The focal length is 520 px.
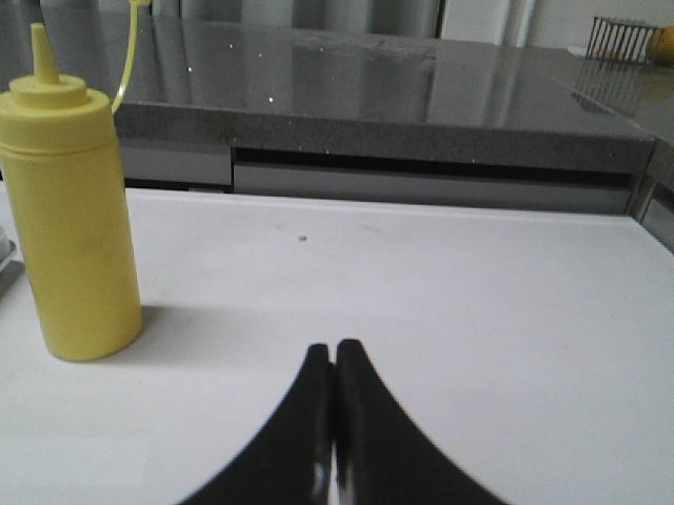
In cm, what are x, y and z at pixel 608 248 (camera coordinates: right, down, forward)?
(28.1, 0.9, 53.7)

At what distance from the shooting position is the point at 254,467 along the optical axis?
6.9 centimetres

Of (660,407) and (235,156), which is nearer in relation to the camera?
(660,407)

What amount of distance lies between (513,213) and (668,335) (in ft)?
0.71

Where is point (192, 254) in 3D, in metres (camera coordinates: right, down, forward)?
(-0.129, 0.012, 0.472)

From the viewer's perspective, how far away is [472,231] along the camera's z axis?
549 millimetres

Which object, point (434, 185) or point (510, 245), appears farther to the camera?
point (434, 185)

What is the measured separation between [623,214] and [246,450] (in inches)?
25.39

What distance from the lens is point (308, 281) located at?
44.6cm

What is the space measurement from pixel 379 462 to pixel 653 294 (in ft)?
1.59

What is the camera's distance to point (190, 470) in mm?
281

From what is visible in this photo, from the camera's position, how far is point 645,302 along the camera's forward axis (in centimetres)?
45.3

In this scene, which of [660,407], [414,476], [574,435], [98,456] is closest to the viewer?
[414,476]

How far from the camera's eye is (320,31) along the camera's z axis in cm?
115.5

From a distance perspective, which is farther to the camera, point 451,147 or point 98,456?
point 451,147

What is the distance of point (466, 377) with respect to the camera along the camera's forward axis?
35.7cm

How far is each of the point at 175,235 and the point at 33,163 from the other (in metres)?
0.23

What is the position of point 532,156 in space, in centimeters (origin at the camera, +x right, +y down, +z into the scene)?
(21.2, -9.0, 55.7)

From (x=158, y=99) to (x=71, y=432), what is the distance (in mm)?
360

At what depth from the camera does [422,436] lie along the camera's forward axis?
0.08 metres

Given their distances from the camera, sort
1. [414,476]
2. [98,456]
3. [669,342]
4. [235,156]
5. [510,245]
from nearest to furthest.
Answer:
1. [414,476]
2. [98,456]
3. [669,342]
4. [510,245]
5. [235,156]

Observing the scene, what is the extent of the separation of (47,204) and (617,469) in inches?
13.95

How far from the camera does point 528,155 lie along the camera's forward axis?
0.56 metres
